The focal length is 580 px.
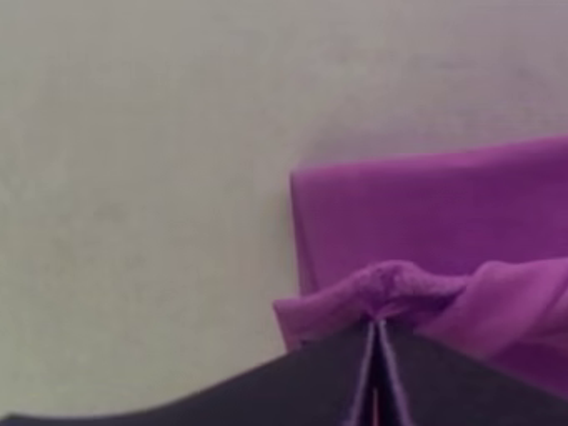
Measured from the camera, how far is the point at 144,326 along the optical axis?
206 mm

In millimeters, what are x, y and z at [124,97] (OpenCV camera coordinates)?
(-65, -45, 222)

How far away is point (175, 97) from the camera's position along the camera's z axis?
22.1 centimetres

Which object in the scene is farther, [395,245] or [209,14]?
[209,14]

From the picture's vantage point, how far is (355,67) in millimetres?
221

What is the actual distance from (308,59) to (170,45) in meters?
0.06

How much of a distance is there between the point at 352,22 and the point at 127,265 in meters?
0.13

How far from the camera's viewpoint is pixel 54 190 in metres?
0.22

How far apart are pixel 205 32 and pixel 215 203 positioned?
71mm

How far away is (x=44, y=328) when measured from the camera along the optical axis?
20.7 cm

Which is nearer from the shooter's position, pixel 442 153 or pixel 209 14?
pixel 442 153

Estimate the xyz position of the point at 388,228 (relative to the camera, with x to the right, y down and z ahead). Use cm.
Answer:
(3.7, 0.6, 19.9)

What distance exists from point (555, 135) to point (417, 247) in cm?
7.1

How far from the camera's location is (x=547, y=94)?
0.22 metres

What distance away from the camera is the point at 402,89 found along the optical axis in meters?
0.22

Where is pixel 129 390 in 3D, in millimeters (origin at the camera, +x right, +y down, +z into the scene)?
(-59, 65, 202)

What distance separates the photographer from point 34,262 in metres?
0.21

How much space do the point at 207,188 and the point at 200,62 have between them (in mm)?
52

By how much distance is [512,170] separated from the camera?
0.20m

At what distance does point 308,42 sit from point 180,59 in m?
0.05

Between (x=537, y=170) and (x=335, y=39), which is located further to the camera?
(x=335, y=39)
